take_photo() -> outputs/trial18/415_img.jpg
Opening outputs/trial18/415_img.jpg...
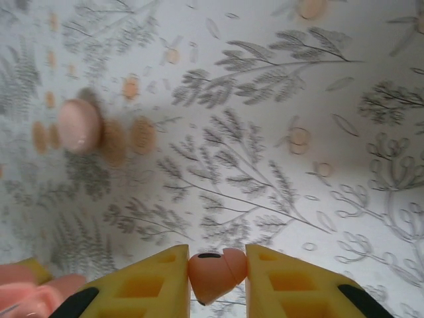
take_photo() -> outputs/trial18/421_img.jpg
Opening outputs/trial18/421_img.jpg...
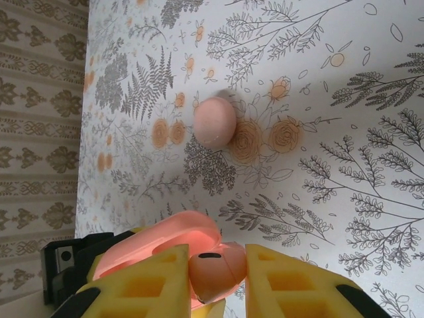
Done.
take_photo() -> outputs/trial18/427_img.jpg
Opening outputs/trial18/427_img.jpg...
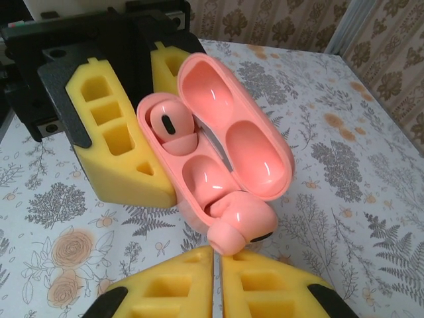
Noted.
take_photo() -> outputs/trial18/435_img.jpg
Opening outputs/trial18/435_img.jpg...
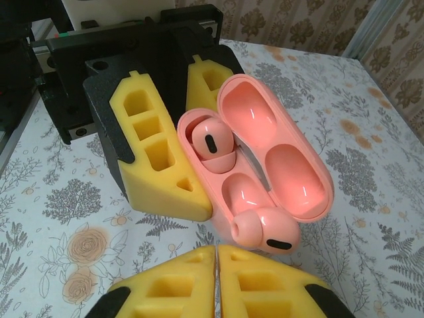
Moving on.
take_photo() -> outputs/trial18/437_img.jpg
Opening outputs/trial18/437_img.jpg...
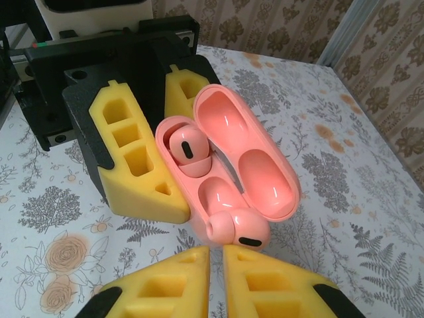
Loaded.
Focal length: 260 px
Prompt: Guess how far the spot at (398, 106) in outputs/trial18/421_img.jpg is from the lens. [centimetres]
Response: 15.0 cm.

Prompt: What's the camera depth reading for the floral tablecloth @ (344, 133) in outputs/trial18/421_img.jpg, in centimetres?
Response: 17.2 cm, roughly.

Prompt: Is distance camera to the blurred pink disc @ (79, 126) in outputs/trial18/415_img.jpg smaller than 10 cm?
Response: No.

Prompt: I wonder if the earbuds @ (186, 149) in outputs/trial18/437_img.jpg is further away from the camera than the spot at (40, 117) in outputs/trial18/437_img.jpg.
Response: No.

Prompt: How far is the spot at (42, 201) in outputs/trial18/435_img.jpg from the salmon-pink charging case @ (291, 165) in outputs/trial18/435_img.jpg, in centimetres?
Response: That's roughly 30.9 cm.

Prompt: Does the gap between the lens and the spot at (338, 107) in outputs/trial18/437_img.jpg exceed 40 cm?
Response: Yes.

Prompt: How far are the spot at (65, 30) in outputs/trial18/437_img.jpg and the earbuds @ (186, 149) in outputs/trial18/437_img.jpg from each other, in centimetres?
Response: I'd say 9.0 cm.

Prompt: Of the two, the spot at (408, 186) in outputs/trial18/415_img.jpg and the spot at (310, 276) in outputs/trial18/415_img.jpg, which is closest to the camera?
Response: The spot at (310, 276) in outputs/trial18/415_img.jpg, by the look of it.

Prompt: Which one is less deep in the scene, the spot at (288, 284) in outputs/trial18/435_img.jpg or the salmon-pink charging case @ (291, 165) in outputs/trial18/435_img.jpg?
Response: Should be the spot at (288, 284) in outputs/trial18/435_img.jpg.

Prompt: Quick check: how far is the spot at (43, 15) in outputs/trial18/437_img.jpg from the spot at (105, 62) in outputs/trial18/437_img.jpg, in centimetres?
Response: 3.3 cm or so.

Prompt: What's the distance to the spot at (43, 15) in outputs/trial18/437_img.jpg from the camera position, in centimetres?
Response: Approximately 11.9 cm.

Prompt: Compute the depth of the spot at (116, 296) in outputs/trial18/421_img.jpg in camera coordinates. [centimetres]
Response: Maybe 6.3 cm.

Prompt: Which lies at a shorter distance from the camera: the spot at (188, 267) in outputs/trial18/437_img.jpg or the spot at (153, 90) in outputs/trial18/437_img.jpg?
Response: Going with the spot at (188, 267) in outputs/trial18/437_img.jpg.

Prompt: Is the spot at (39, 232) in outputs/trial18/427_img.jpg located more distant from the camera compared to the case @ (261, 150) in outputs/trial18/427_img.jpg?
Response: Yes.

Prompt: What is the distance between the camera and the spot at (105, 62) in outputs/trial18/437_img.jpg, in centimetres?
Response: It's 12.6 cm away.

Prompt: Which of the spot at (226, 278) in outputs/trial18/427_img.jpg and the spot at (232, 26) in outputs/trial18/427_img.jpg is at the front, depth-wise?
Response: The spot at (226, 278) in outputs/trial18/427_img.jpg.

